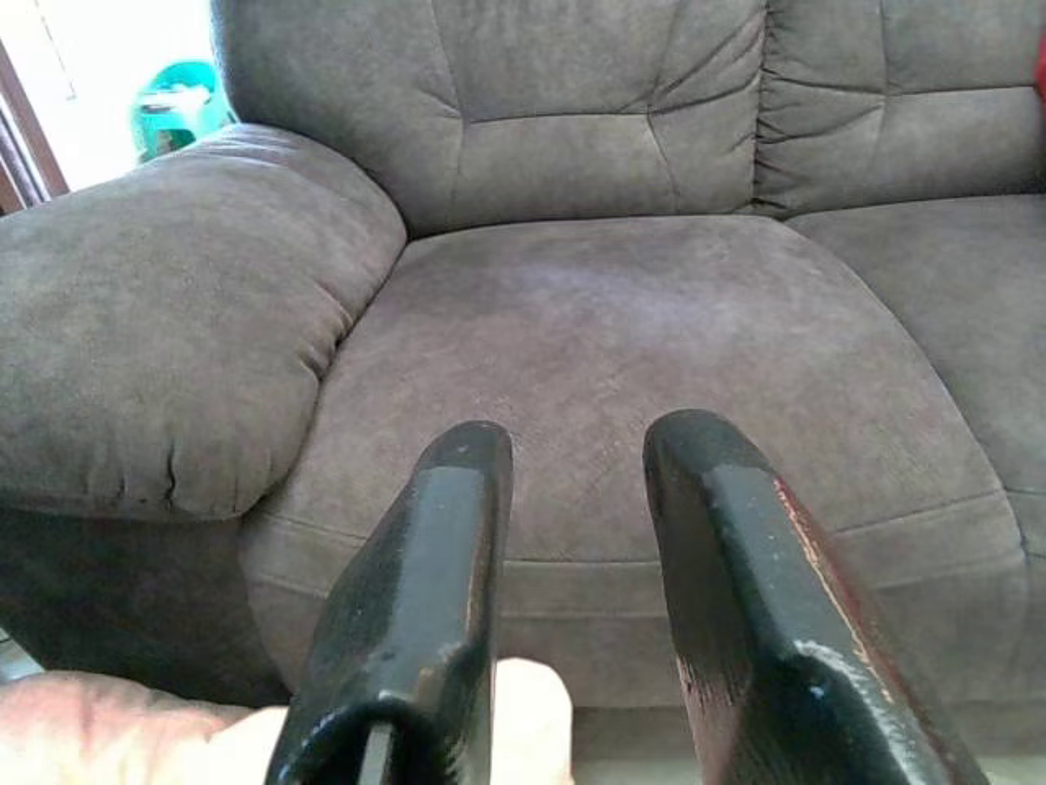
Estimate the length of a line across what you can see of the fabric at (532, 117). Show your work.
True span: about 62.0 cm
Opposite edges: (245, 117), (754, 117)
Span in the image = 754 - 245 = 509 px
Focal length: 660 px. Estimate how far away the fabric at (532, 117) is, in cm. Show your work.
Distance = focal length * true span / span in the image = 660 * 62.0 / 509 = 80.4 cm
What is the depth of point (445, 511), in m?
0.069
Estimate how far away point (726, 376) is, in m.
0.467
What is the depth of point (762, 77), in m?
0.798
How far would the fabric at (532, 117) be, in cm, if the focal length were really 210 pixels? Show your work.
Distance = focal length * true span / span in the image = 210 * 62.0 / 509 = 25.6 cm
